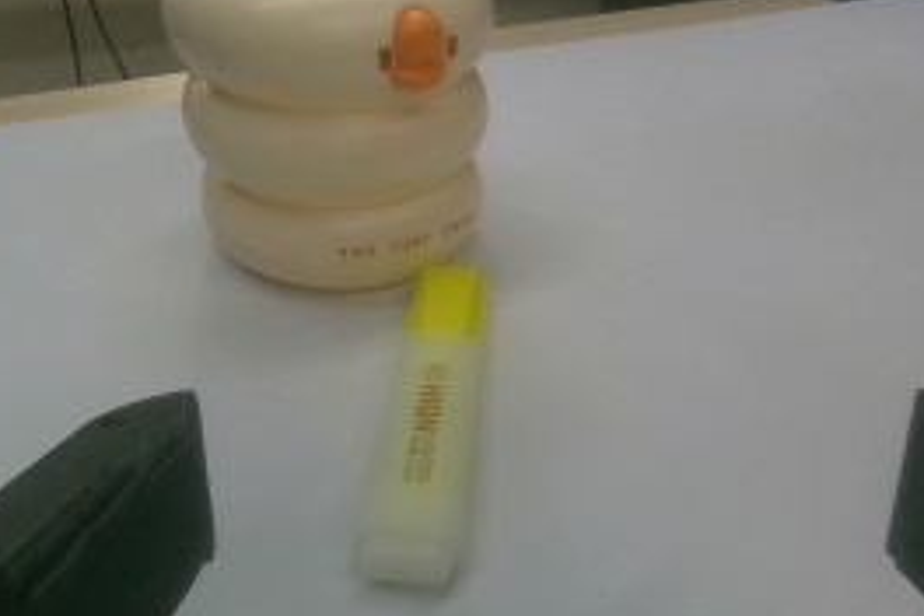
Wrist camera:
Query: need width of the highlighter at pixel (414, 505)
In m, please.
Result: About 0.025 m, judging by the image.
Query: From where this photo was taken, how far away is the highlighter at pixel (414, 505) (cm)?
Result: That's 18.4 cm.
